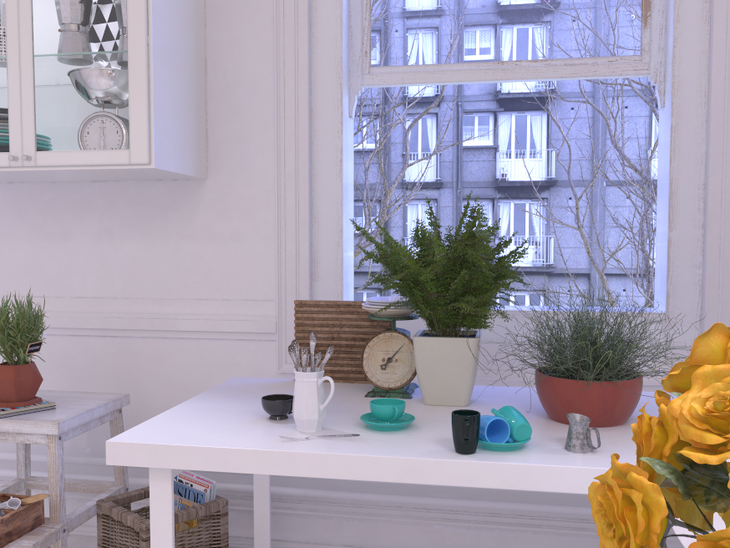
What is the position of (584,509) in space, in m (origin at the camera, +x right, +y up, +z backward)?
(0.67, -0.72, -2.26)

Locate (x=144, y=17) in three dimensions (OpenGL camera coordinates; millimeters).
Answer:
(-621, 722, -2103)

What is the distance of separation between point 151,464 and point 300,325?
0.75 m

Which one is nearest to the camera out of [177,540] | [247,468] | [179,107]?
[247,468]

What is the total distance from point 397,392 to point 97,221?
1.31 m

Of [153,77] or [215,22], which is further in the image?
[215,22]

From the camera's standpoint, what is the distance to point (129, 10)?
211 centimetres

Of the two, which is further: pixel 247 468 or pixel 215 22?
pixel 215 22

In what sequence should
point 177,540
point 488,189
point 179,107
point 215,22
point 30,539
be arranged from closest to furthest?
point 30,539 < point 177,540 < point 179,107 < point 215,22 < point 488,189

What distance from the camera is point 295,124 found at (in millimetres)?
2439

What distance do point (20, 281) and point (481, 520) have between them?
181 centimetres

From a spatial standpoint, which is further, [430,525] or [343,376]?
[430,525]

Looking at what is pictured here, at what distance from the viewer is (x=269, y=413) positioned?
1.68m

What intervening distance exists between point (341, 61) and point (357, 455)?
1.47 m

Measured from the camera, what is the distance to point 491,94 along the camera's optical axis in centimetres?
559

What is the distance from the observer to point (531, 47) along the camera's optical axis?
8.00 feet

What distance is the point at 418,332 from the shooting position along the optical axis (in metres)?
1.88

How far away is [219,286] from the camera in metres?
2.52

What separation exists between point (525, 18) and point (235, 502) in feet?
6.20

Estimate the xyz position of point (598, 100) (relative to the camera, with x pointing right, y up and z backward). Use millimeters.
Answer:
(1708, 1268, -5452)

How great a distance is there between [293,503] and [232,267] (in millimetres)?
823

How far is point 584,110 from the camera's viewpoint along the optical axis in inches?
215

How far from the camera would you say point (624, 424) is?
5.38ft
